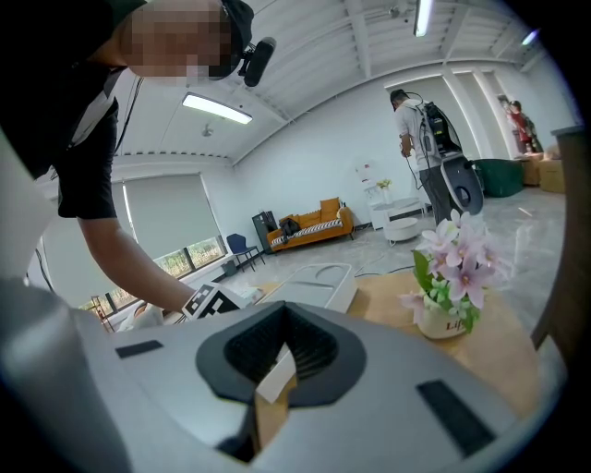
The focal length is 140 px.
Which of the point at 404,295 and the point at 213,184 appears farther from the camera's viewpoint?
the point at 213,184

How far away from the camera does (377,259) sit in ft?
4.342

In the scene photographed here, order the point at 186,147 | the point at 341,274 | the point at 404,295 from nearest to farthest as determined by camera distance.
the point at 404,295 < the point at 341,274 < the point at 186,147

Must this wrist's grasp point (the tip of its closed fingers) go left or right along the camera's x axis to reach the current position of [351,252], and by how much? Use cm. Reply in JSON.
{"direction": "right", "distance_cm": 82.7}

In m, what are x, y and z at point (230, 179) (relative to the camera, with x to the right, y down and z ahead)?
(-1.655, -1.519, 3.586)

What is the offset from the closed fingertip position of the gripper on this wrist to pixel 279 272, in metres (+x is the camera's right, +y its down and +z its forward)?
(-0.153, 0.533, 1.992)

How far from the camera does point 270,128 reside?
2.786 m

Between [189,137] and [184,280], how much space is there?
2755 mm

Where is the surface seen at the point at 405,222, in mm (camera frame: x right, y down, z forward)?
(1466, -150, 1461)

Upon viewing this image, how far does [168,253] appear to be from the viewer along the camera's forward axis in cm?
217.0

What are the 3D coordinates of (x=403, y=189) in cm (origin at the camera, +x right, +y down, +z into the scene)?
(204.5, -79.8, 205.0)

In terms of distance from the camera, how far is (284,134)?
2.816 meters

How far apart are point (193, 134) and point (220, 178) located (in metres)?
1.376

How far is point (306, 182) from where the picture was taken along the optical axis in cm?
292.6

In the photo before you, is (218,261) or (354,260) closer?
(354,260)

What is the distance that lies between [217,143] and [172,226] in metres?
2.100

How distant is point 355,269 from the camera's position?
1.339 meters

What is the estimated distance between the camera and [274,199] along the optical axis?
3402 mm

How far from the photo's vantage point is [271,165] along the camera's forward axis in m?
3.187

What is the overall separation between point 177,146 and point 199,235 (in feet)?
6.383

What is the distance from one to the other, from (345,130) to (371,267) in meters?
2.552

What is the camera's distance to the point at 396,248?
1.349 metres

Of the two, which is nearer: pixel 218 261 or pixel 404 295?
pixel 404 295

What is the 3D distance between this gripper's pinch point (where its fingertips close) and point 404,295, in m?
0.356

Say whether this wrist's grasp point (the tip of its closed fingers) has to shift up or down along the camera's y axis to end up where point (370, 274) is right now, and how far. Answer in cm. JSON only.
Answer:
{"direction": "down", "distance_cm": 31.2}

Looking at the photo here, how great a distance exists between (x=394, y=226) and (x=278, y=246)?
6.955 ft

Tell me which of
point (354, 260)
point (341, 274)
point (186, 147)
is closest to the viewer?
point (341, 274)
